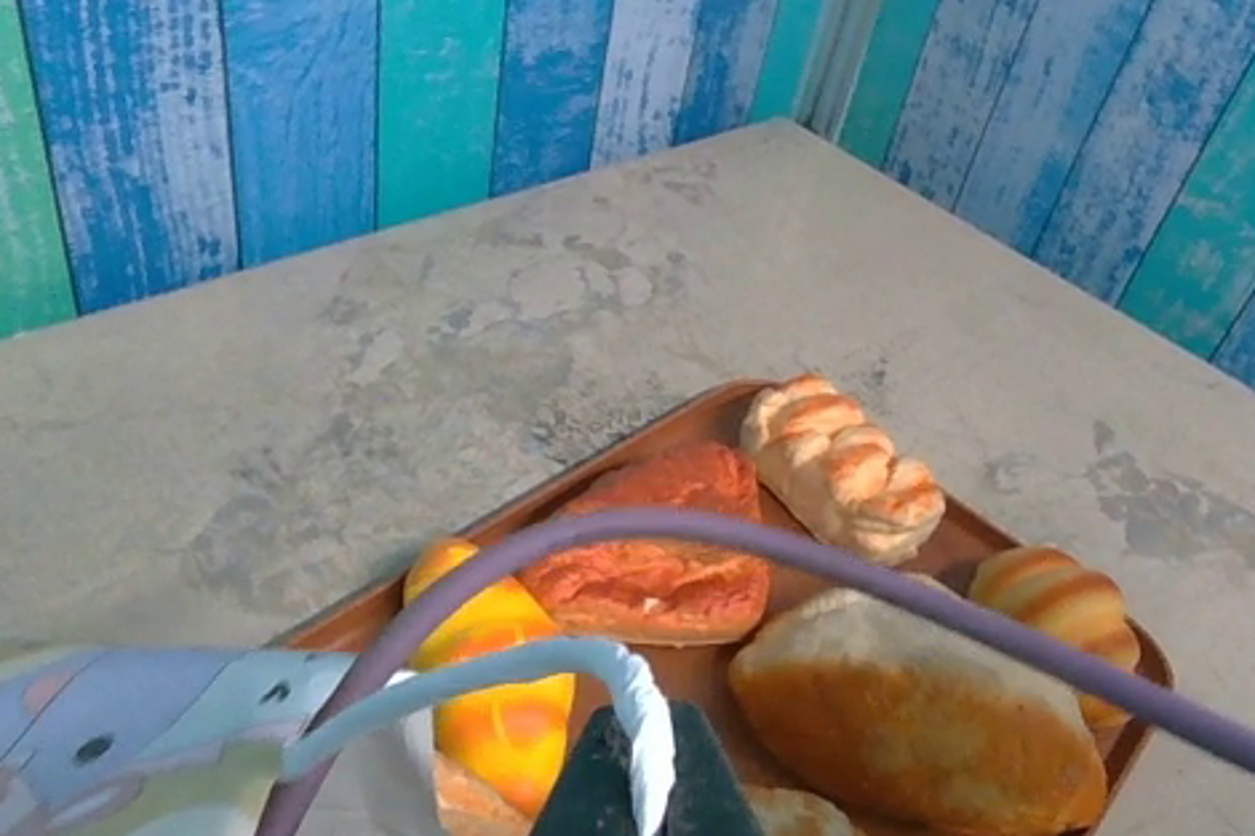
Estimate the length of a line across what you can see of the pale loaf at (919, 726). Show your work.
Physical size ≈ 15.3 cm
Opposite edges: (743, 650), (1105, 808)
Size in the image = sqrt((1105 - 743)^2 + (808 - 650)^2) = 395 px
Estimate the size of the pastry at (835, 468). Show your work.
Physical size ≈ 11.0 cm
Opposite edges: (758, 394), (916, 546)
Size in the image = sqrt((916 - 758)^2 + (546 - 394)^2) = 219 px
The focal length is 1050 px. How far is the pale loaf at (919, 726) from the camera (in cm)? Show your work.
Distance from the camera = focal length * physical size / size in the image = 1050 * 15.3 / 395 = 40.7 cm
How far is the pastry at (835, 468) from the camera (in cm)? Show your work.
Distance from the camera = focal length * physical size / size in the image = 1050 * 11.0 / 219 = 52.7 cm
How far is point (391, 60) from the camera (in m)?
0.625
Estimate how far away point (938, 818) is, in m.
0.394
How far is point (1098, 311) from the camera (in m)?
0.763
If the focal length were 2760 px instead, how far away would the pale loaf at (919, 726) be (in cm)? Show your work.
Distance from the camera = focal length * physical size / size in the image = 2760 * 15.3 / 395 = 106.9 cm
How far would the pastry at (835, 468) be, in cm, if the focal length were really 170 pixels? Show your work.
Distance from the camera = focal length * physical size / size in the image = 170 * 11.0 / 219 = 8.5 cm
